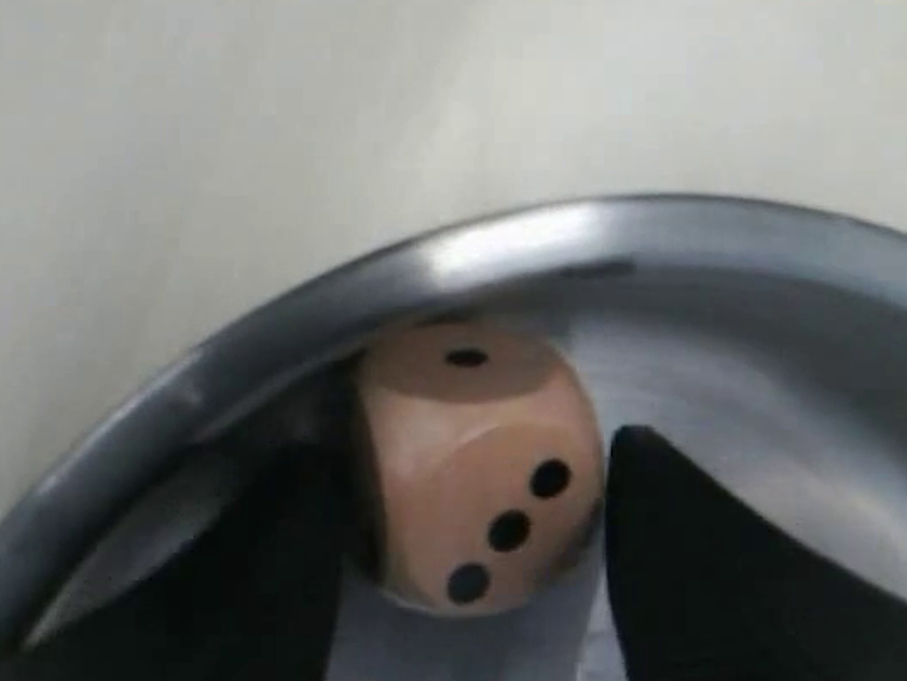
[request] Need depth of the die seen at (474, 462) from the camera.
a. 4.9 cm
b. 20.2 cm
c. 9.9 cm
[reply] c
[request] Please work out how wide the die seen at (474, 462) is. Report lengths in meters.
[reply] 0.031 m
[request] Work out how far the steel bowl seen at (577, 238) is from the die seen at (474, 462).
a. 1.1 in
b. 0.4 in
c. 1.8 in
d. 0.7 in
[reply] a
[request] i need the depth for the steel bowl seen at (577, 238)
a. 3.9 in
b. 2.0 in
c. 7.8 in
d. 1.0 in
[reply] a
